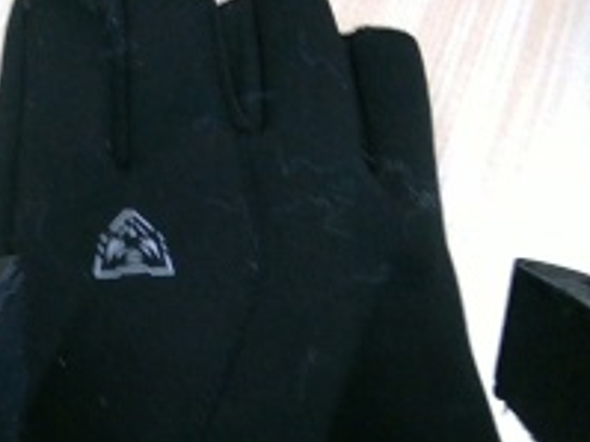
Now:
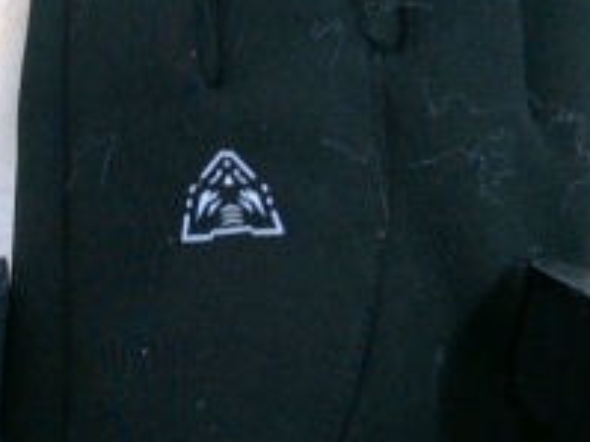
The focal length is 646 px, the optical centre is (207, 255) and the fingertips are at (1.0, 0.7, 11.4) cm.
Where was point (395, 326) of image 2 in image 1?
[259, 338]
